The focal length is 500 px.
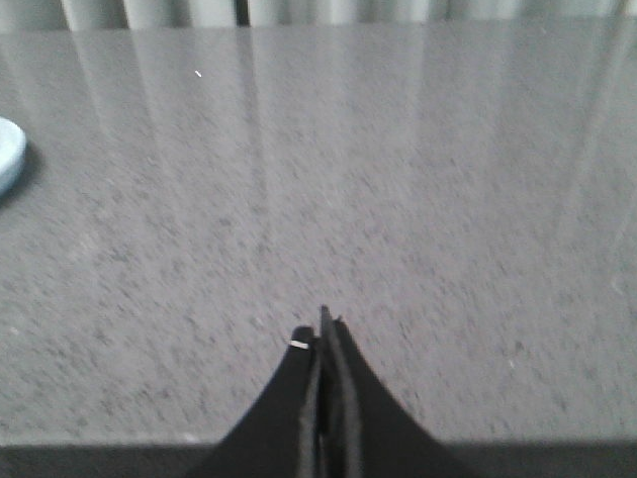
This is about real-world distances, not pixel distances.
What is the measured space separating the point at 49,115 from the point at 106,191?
6.64 inches

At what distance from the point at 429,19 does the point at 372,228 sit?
51.8cm

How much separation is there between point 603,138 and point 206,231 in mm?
298

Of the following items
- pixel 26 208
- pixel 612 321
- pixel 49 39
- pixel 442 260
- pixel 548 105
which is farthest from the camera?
pixel 49 39

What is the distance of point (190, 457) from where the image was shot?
19.0 centimetres

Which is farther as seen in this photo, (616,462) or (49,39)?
(49,39)

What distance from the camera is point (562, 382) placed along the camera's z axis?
8.04 inches

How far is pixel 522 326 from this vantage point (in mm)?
228

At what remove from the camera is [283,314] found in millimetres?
237

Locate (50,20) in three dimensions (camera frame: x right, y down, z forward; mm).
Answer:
(-387, -315, 713)

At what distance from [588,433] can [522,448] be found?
0.083 feet

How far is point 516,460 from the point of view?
189 mm

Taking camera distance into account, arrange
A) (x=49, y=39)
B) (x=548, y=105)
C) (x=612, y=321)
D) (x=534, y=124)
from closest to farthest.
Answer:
1. (x=612, y=321)
2. (x=534, y=124)
3. (x=548, y=105)
4. (x=49, y=39)

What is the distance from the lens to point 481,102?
17.24 inches

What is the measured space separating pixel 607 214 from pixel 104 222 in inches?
11.79

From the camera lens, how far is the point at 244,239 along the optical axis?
28.6cm

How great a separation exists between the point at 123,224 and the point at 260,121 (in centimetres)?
16.5

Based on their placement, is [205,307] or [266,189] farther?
[266,189]

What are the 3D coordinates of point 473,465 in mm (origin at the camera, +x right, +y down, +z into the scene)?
(58, 84, 190)

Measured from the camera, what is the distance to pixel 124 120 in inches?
16.97

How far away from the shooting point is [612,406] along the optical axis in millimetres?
195

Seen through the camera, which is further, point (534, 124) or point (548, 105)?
point (548, 105)

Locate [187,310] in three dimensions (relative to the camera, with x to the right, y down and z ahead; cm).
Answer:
(-6.3, 3.5, 24.2)
